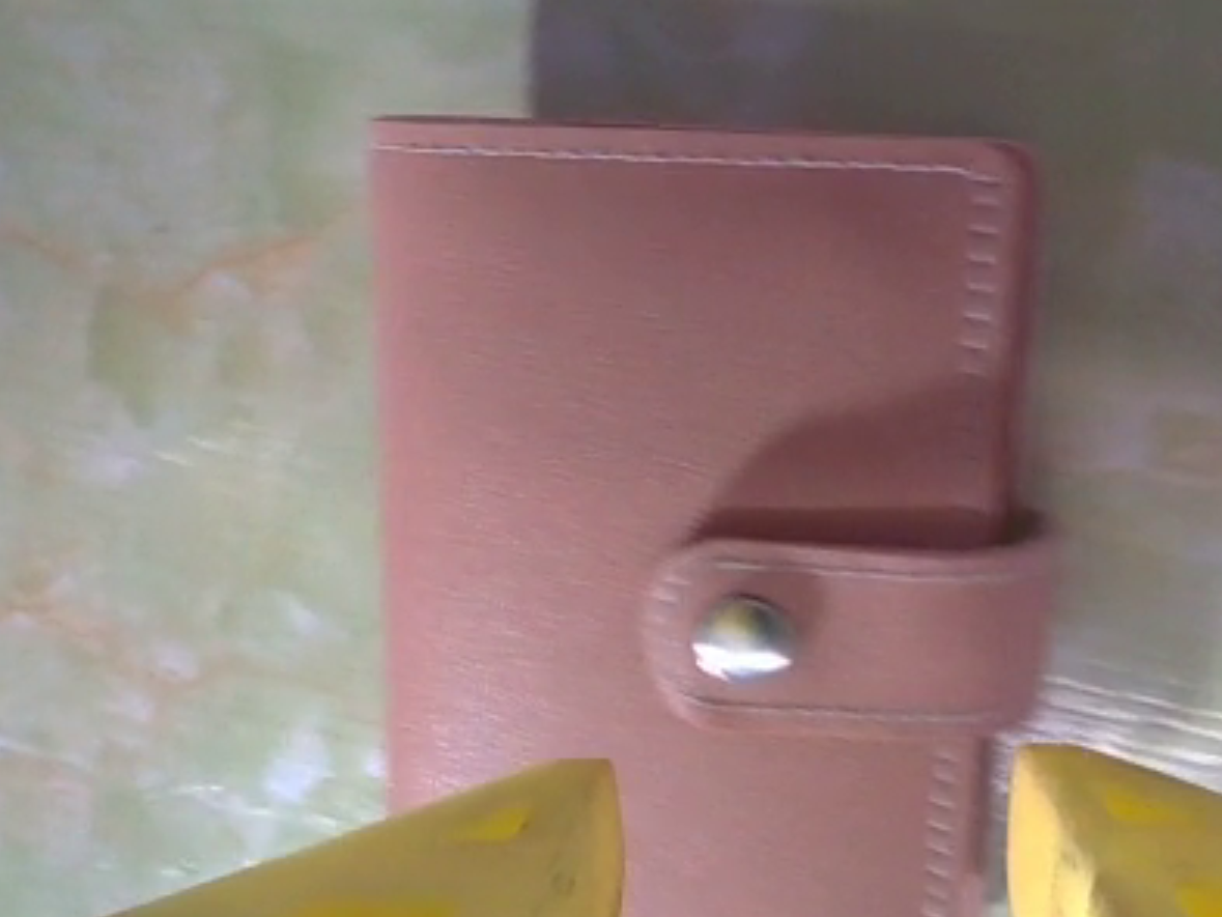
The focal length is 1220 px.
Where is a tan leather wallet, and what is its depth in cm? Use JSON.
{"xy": [694, 399], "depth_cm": 12.9}
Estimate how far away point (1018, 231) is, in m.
0.12
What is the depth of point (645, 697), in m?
0.14
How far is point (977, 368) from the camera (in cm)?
12.7
